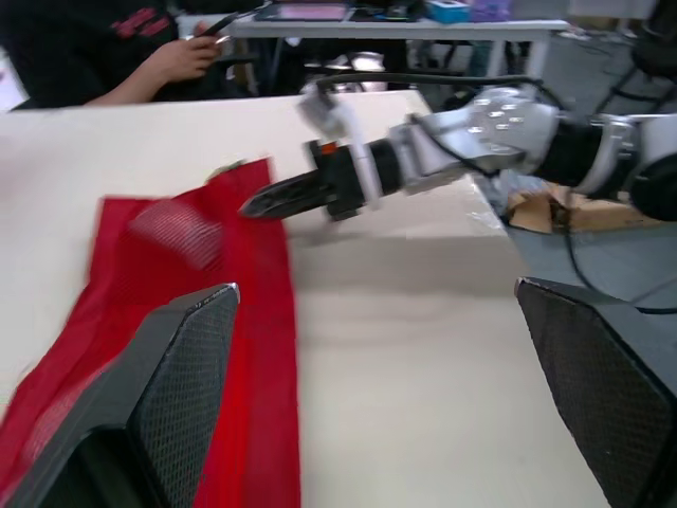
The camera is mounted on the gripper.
**Question:** Farther one, the spot at (x=125, y=292) or the spot at (x=504, y=22)?
**Answer:** The spot at (x=504, y=22)

**Question:** So how far is the spot at (x=613, y=168) from the spot at (x=387, y=141) (millimeters)?
**Answer:** Approximately 172 millimeters

**Question:** I'm wondering how far the spot at (x=125, y=292) is from the spot at (x=167, y=228). Use millimeters.
**Answer:** Approximately 61 millimeters

**Question:** Is the spot at (x=387, y=141) in excess of 590 millimeters from the lens? Reply YES or NO.
**Answer:** NO

